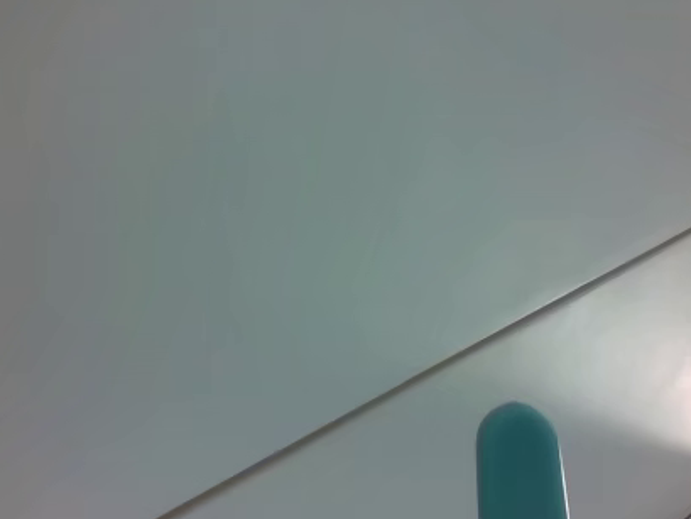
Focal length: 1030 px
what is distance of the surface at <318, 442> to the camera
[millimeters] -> Looks like 588 millimeters.
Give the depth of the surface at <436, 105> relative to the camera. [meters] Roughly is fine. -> Roughly 0.52 meters from the viewpoint.
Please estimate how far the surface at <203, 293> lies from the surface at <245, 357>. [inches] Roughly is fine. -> Roughly 2 inches in a straight line.
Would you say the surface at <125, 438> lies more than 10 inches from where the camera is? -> Yes
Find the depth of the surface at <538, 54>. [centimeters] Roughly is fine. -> The camera is 55 centimeters from the surface at <538, 54>.
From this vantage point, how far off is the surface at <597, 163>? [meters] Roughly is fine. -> Roughly 0.64 meters.
